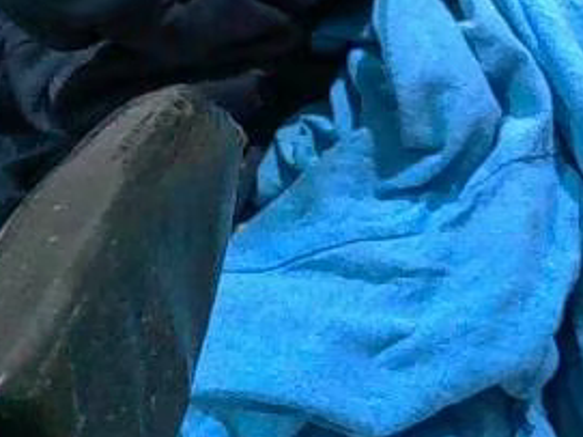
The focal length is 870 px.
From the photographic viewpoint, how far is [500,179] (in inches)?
8.50

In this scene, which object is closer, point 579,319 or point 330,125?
point 579,319

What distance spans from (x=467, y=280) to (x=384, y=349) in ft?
0.085

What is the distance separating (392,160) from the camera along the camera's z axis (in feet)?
0.768

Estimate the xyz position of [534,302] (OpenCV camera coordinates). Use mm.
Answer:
(58, 21, 203)

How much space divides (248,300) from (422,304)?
0.140 feet

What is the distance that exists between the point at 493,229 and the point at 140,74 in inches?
4.52

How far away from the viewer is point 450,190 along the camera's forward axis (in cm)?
22.5

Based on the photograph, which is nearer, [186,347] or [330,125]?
[186,347]

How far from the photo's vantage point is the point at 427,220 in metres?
0.222

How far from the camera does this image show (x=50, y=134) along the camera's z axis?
26.9cm

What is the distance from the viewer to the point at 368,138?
0.239 meters

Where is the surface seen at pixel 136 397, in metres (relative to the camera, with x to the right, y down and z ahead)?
(-0.013, 0.015, 0.080)

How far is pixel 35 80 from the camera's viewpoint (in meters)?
0.271

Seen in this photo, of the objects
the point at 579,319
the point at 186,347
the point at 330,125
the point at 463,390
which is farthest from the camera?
the point at 330,125

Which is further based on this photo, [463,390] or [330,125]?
[330,125]

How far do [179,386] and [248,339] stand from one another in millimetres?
120

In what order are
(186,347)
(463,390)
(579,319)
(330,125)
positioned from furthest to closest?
(330,125)
(579,319)
(463,390)
(186,347)

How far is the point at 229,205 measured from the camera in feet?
0.352

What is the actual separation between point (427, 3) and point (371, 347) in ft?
0.327

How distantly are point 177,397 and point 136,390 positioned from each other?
12 mm

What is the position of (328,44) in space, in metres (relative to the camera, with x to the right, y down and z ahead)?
(0.012, -0.054, 0.265)

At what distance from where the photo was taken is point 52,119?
0.262 meters
